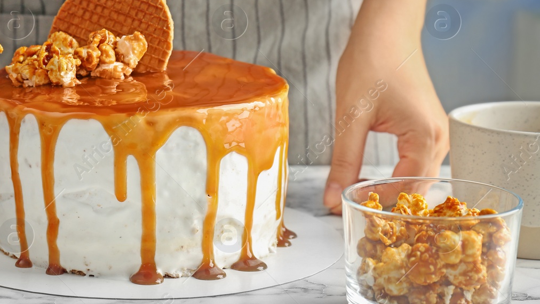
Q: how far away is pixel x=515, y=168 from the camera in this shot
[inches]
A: roughly 31.0 in
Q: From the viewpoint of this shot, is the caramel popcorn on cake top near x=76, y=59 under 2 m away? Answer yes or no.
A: yes
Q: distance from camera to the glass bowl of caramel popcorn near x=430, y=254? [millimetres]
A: roughly 683 mm
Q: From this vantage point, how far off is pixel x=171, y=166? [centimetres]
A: roughly 78.6 cm
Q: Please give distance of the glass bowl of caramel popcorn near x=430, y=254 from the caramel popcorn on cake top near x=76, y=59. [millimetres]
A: roughly 286 mm
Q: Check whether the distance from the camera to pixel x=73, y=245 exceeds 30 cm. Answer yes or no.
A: yes
